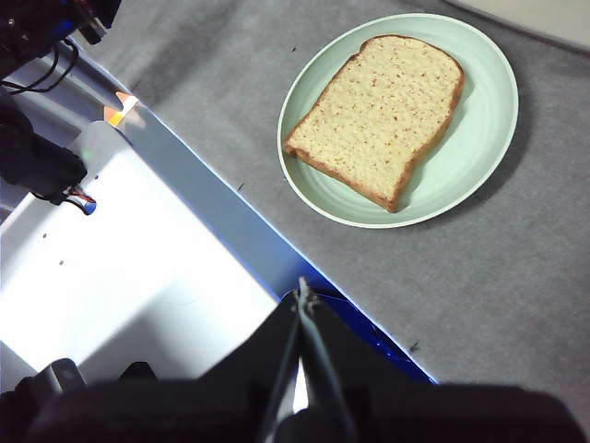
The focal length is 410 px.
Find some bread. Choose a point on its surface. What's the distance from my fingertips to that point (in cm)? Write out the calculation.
Where the fingertips would meet: at (301, 300), depth ≈ 13.4 cm
Bread: at (382, 113), depth ≈ 35.4 cm
Ahead = object depth − fingertip depth = 35.4 − 13.4 = 22.0 cm
Right of the fingertips ≈ 6.8 cm
Down from the fingertips ≈ -11.7 cm
Distance = √(ahead² + right² + down²) = √(22.0² + 6.8² + (-11.7)²) = 25.8 cm
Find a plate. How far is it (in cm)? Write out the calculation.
Position in the image: (457, 166)
Opposite edges: (285, 173), (510, 68)
Apparent size = √((510 − 285)² + (173 − 68)²) = 248 px
True size ≈ 19.6 cm
Distance from the camera = focal length × true size ÷ apparent size = 410 × 19.6 ÷ 248 = 32.4 cm
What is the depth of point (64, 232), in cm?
47.1
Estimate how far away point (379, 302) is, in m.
0.330
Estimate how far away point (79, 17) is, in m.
0.382
